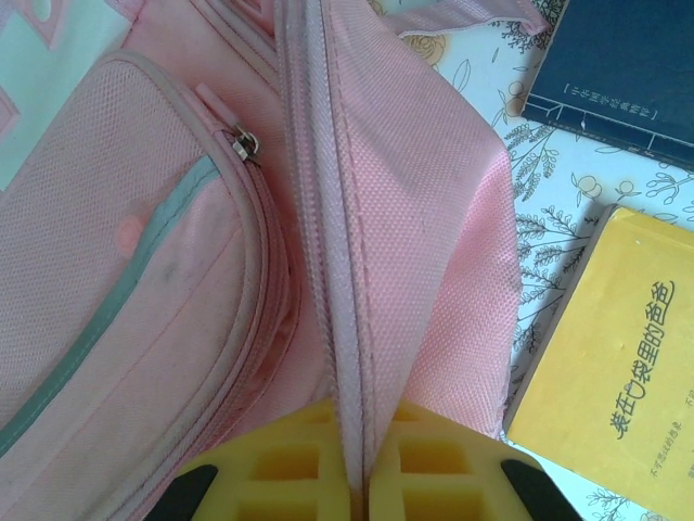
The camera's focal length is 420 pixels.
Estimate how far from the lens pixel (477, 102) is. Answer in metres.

0.25

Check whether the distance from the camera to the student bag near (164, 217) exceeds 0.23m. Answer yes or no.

No

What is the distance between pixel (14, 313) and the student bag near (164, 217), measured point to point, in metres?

0.07

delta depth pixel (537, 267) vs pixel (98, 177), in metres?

0.09

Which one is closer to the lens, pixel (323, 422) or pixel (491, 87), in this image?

pixel (323, 422)

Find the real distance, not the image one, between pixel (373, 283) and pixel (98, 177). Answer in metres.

0.13

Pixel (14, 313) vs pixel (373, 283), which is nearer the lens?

pixel (373, 283)

